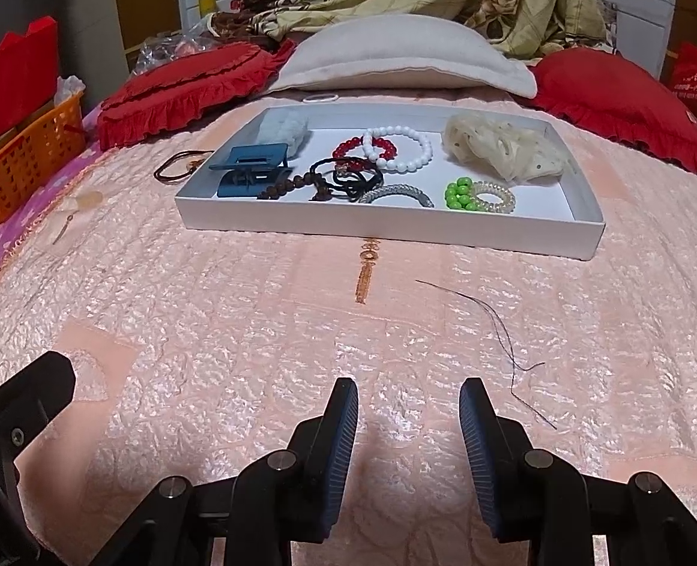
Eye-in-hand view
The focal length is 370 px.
nearer of the pink quilted bedspread at (399,326) and the spot at (344,543)	spot at (344,543)
depth of the shallow white tray at (387,230) (mm)	261
the blue hair clip at (249,170) z distance from camera (mm)	316
lens-to-cream scrunchie at (504,146) distance (mm)	296
